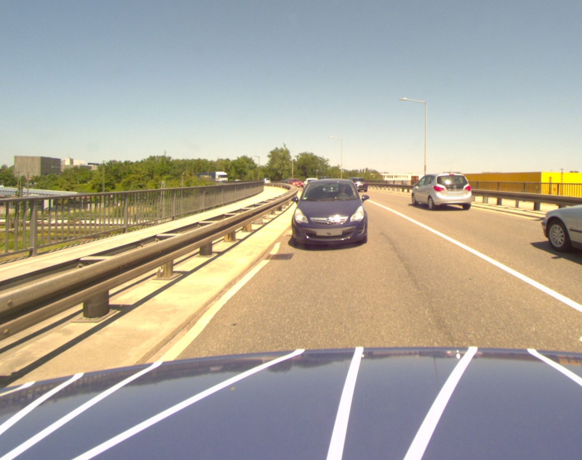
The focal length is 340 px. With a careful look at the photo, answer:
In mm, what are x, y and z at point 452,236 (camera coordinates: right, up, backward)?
(4202, -224, -8172)

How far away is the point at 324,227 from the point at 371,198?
17345 millimetres

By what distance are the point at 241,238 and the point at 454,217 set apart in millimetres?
7779

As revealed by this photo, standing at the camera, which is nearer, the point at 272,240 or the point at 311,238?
the point at 311,238

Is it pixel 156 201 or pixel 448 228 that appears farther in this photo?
pixel 156 201

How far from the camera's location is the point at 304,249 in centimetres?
719

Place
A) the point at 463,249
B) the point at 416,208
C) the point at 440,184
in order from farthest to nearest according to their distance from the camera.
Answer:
1. the point at 416,208
2. the point at 440,184
3. the point at 463,249

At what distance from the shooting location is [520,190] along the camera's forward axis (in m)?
15.7

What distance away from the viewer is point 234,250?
769 centimetres

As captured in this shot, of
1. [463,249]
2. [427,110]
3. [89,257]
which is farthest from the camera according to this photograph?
[427,110]

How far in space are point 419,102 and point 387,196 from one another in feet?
37.3

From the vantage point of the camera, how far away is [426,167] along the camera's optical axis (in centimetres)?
2954

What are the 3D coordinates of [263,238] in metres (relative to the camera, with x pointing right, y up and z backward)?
(-0.62, -0.20, -9.05)

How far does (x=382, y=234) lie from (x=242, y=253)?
386 cm

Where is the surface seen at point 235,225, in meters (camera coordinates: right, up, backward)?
(-1.01, 0.10, -7.09)

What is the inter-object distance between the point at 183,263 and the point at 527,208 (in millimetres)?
14086

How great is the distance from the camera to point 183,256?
5150mm

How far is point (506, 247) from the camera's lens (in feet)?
21.9

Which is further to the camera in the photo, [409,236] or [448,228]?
[448,228]

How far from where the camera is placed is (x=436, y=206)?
503 inches

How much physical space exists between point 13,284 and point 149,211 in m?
4.37

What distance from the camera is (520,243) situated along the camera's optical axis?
6948 millimetres

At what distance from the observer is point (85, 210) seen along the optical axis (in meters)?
7.72
